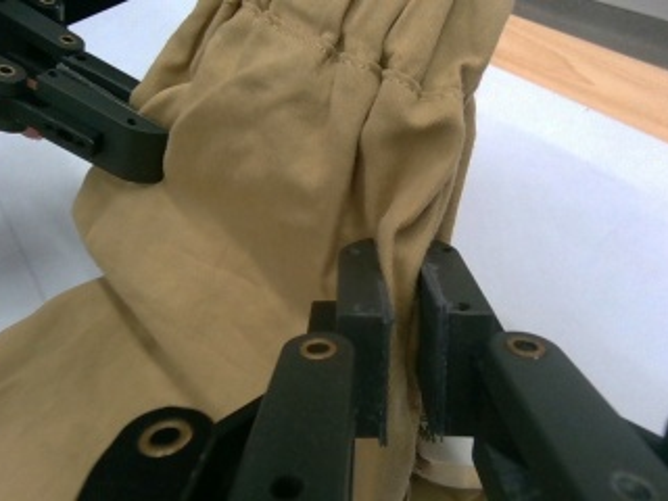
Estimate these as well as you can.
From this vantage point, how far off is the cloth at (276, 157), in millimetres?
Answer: Roughly 102 mm
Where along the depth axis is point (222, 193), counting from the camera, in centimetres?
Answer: Roughly 11.7 cm
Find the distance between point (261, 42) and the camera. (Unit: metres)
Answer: Roughly 0.102 m
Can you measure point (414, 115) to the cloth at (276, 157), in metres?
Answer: Roughly 0.032 m
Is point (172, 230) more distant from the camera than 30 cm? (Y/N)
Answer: N
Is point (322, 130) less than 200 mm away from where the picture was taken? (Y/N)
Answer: Y
